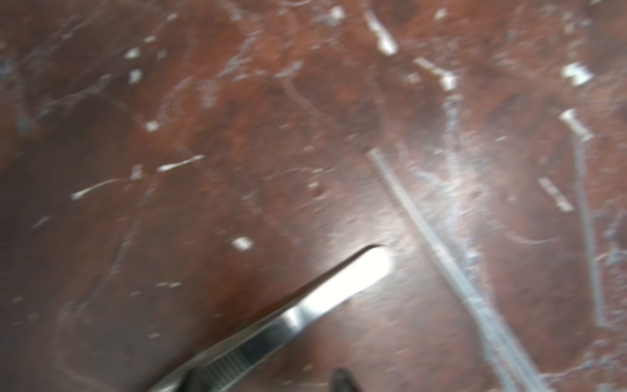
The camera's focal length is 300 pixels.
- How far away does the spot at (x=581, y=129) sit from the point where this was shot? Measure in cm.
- 11.4 centimetres
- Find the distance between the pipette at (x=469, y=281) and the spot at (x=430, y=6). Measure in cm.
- 8.4 centimetres
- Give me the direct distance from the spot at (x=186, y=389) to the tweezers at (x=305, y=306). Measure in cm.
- 4.4 centimetres
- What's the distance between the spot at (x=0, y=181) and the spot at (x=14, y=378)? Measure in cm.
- 6.6 centimetres
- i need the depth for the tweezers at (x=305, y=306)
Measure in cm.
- 10.3 centimetres
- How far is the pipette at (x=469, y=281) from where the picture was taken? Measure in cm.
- 11.3 centimetres
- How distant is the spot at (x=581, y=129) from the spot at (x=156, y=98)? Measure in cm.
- 13.7 centimetres
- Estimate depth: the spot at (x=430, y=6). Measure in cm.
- 10.2 centimetres
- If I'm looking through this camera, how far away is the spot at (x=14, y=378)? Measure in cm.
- 8.9 centimetres
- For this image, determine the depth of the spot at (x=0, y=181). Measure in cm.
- 8.3 centimetres
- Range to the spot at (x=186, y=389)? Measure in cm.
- 7.5 centimetres
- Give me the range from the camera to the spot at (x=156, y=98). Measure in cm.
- 9.0 centimetres
